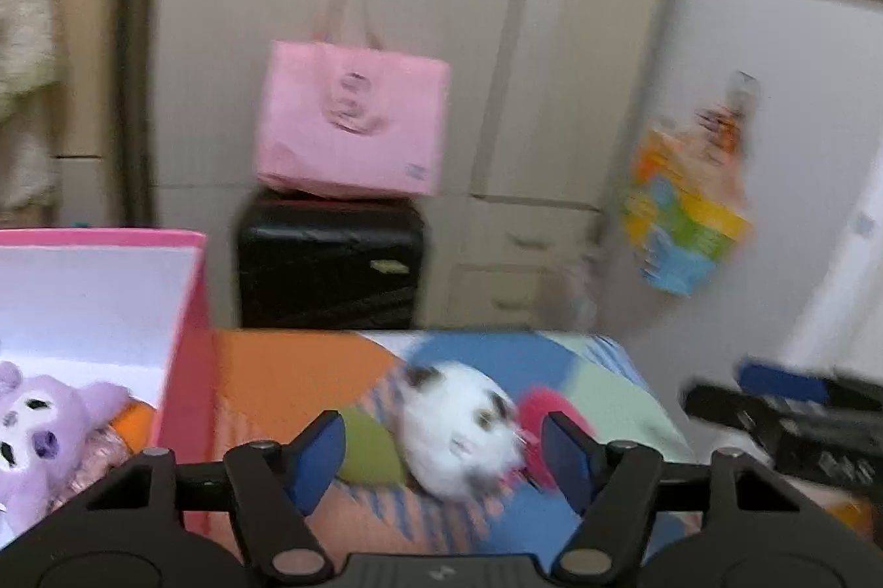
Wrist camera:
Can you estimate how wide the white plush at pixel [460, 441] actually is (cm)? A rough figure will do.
around 7 centimetres

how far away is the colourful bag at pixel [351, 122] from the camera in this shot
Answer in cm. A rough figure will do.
around 80 centimetres

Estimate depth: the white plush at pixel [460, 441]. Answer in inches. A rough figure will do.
around 10 inches

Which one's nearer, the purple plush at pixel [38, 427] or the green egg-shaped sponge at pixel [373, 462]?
the purple plush

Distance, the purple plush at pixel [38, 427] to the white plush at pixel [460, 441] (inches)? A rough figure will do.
around 9 inches

